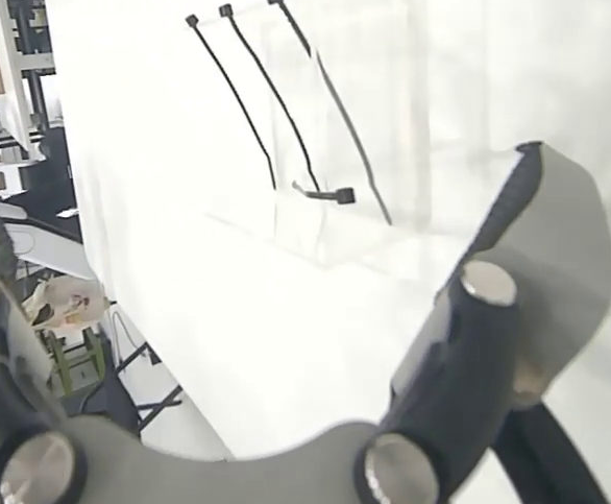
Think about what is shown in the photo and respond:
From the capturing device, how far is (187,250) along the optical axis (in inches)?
14.64

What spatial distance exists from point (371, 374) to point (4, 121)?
1.988 metres

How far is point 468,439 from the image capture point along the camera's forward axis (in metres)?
0.074

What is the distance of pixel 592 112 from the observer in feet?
0.428

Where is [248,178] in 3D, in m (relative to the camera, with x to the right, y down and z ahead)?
(-0.031, -0.044, 0.271)

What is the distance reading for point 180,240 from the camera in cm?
37.9

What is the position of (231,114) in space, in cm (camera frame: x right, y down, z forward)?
(-4.0, -8.1, 26.3)

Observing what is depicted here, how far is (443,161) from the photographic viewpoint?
170 millimetres

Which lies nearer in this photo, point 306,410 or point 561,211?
point 561,211

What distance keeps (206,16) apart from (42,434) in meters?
0.245

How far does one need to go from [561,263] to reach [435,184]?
9.0 centimetres

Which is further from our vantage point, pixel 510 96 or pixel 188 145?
pixel 188 145

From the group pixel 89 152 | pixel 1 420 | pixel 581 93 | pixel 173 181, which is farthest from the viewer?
pixel 89 152

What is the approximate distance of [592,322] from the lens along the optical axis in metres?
0.087

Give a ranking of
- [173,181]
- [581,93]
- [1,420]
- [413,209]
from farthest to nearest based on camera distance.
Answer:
[173,181]
[413,209]
[581,93]
[1,420]

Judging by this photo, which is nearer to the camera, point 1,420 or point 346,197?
point 1,420

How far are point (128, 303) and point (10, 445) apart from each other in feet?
1.758

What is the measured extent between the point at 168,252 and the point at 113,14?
0.214m

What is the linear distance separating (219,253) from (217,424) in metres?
0.171

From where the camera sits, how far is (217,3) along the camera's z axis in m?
0.238

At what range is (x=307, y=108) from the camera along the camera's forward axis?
0.697ft

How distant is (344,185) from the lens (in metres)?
0.212

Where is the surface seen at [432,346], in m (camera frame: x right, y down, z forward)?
(0.019, 0.013, 0.082)
